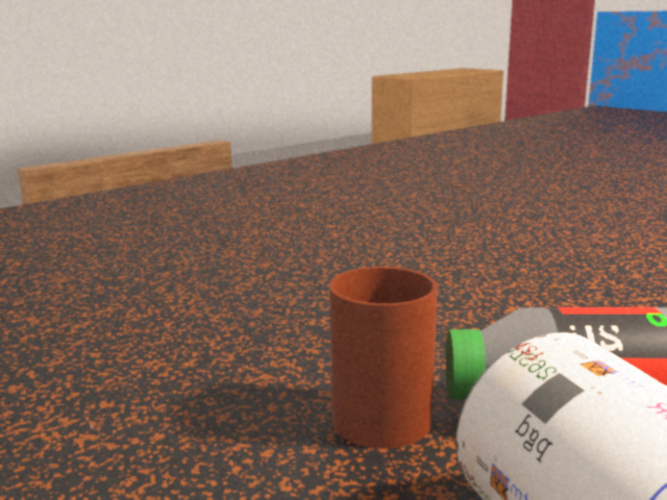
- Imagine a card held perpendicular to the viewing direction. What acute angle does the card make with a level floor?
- 72 degrees
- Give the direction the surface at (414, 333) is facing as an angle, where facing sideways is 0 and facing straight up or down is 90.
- 0 degrees
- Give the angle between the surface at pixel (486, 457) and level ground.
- 83 degrees
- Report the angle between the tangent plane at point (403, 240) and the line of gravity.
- 90 degrees
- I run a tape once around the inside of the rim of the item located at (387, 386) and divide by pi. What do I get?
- 0.041 metres
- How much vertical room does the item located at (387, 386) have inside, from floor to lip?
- 0.062 metres
